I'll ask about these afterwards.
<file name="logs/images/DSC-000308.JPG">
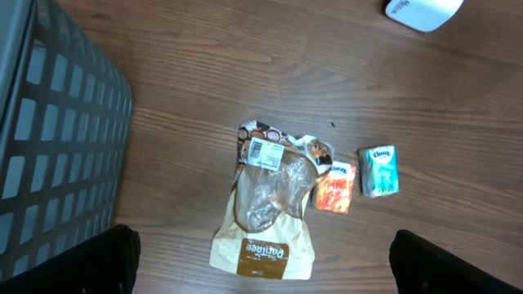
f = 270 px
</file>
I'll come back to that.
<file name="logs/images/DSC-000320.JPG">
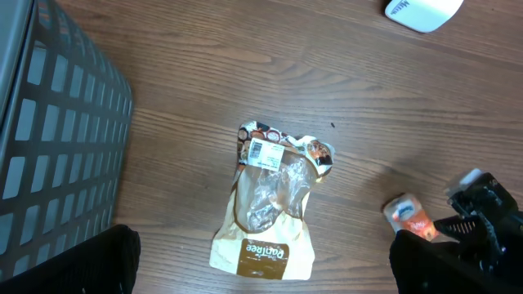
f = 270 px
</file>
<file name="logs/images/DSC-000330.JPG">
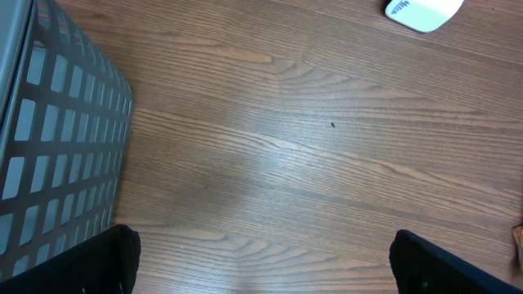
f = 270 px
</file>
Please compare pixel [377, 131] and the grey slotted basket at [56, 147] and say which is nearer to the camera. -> The grey slotted basket at [56, 147].
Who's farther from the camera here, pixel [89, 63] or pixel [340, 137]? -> Pixel [340, 137].
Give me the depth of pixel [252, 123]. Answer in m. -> Approx. 0.406 m.
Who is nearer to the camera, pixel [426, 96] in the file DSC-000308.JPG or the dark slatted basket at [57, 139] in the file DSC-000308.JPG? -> The dark slatted basket at [57, 139] in the file DSC-000308.JPG.
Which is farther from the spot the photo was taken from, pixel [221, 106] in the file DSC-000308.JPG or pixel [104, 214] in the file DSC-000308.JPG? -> Pixel [221, 106] in the file DSC-000308.JPG.
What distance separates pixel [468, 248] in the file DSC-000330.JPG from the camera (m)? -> Approx. 0.438 m.
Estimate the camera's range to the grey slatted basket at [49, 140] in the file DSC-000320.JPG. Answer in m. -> Approx. 0.193 m.
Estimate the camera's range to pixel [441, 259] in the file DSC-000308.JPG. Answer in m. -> Approx. 0.072 m.
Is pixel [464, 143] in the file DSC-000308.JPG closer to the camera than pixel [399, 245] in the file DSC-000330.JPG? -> No.
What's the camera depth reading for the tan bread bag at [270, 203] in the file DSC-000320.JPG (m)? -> Approx. 0.373 m.
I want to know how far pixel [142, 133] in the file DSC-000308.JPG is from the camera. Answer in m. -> Approx. 0.391 m.
